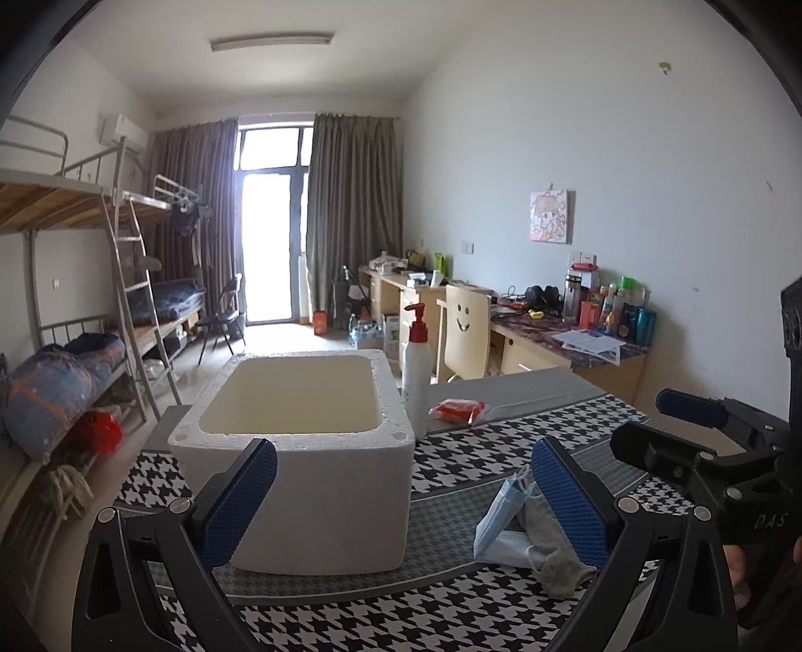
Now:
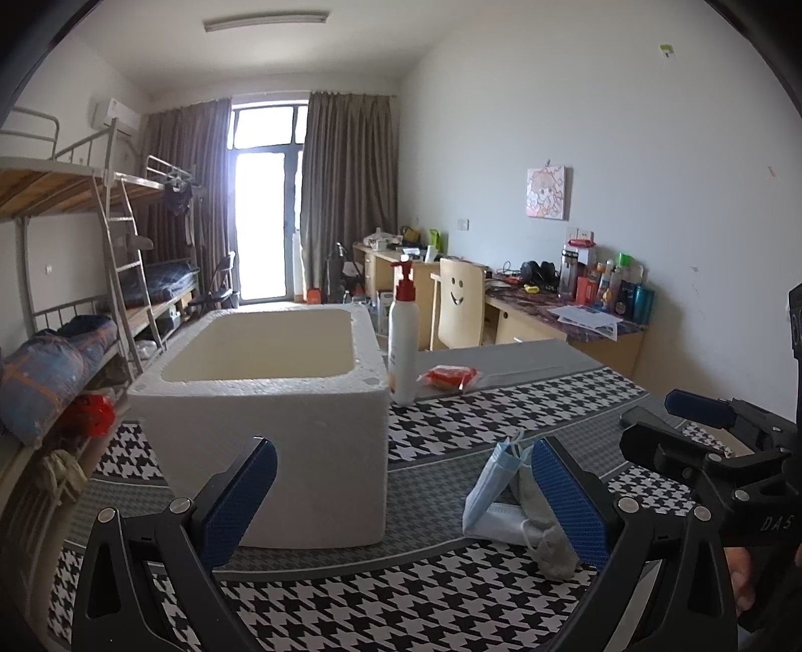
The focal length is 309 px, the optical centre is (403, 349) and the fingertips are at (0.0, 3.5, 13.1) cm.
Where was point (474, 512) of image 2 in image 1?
[484, 541]
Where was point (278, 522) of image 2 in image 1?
[306, 552]
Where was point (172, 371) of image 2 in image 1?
[208, 421]
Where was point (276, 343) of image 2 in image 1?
[297, 385]
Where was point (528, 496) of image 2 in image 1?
[533, 524]
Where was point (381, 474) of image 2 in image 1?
[403, 508]
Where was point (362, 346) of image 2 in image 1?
[385, 398]
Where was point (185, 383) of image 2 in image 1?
[226, 436]
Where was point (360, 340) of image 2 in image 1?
[383, 391]
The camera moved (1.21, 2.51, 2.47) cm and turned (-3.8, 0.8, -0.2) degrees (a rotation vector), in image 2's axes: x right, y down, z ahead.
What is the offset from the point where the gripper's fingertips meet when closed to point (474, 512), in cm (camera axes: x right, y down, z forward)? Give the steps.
Match in image 1: (484, 541)
Lens distortion: too large to triangulate
Depth by eye: about 23.4 cm
Right of the camera: about 6.2 cm
Down from the camera: about 14.0 cm
From the fingertips = (right, down, depth) - fingertips = (6.2, 14.0, 23.4) - (0.0, 3.5, 13.1) = (6.2, 10.5, 10.3) cm
Between the fingers? no
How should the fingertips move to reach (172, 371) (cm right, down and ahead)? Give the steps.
Match in image 1: (208, 421)
Lens distortion: too large to triangulate
Depth by eye: about 18.1 cm
Right of the camera: about -17.0 cm
Down from the camera: about 1.7 cm
From the fingertips = (right, down, depth) - fingertips = (-17.0, 1.7, 18.1) - (0.0, 3.5, 13.1) = (-17.0, -1.8, 5.0) cm
Between the fingers? no
